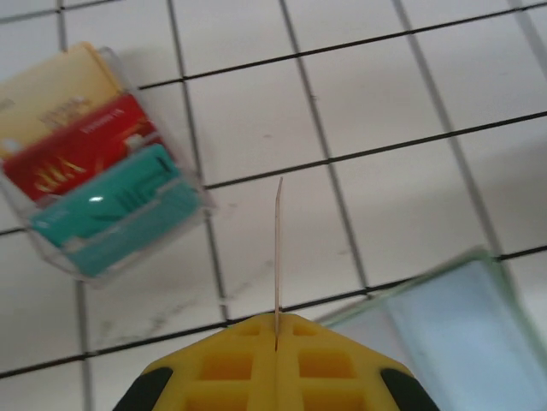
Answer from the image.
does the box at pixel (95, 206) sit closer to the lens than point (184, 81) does Yes
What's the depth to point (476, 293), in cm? 22.6 cm
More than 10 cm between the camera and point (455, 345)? Yes
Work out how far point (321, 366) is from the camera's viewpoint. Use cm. 7.2 cm
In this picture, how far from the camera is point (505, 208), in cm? 24.8 cm
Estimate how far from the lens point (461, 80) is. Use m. 0.276 m
